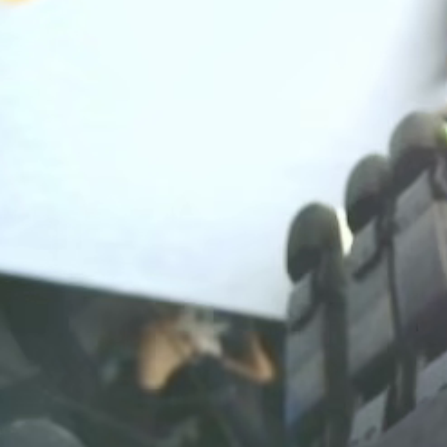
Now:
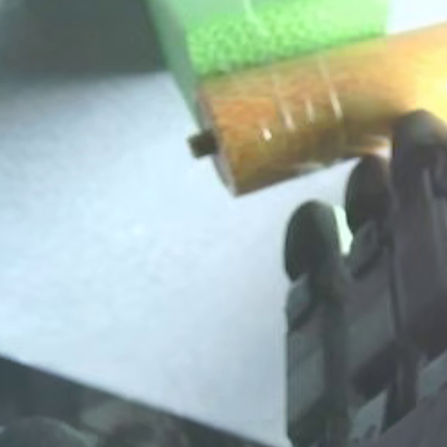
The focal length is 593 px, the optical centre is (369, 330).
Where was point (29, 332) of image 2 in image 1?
out of view
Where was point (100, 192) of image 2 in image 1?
out of view
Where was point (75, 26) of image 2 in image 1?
out of view
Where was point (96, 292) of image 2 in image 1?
out of view
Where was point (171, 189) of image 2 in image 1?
[11, 32]
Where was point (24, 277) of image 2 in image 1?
out of view
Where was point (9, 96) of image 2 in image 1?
out of view
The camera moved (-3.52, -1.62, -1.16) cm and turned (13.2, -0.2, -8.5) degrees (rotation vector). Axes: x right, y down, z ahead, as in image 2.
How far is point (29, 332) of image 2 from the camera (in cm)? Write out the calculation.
Same point in image 1: out of view, so can't triangulate
Depth: about 30.0 cm
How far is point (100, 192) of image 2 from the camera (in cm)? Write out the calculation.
Same point in image 1: out of view, so can't triangulate
Depth: about 24.6 cm
